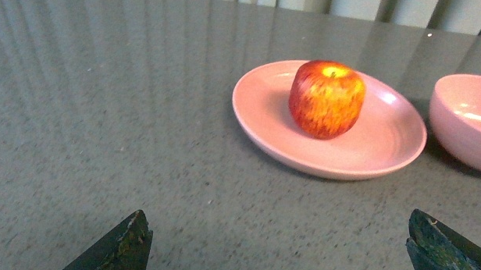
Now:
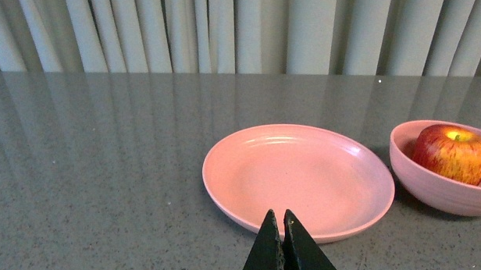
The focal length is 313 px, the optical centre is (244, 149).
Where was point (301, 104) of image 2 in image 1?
[341, 47]
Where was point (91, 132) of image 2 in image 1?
[126, 46]
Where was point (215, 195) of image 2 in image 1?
[244, 121]
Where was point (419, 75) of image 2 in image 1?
[475, 34]
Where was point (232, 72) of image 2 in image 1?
[272, 5]
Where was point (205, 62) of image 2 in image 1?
out of view
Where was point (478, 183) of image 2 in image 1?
out of view
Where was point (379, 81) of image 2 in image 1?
[429, 35]
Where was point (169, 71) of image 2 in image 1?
out of view
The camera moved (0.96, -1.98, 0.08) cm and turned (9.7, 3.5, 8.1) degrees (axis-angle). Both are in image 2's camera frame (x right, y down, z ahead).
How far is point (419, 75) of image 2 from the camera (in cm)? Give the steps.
In image 1: (475, 34)
Lens distortion: small
Without the rotation = (475, 34) rotated by (-9.7, -3.5, -8.1) degrees = (423, 67)
Disparity in y = 67 - 75 = -8 px, too small to triangulate
Depth by eye ~ 70.6 cm
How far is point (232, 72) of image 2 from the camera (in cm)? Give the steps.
In image 1: (272, 5)
Lens distortion: small
Without the rotation = (272, 5) rotated by (-9.7, -3.5, -8.1) degrees = (236, 64)
Disparity in y = 64 - 72 = -8 px, too small to triangulate
Depth by eye ~ 69.2 cm
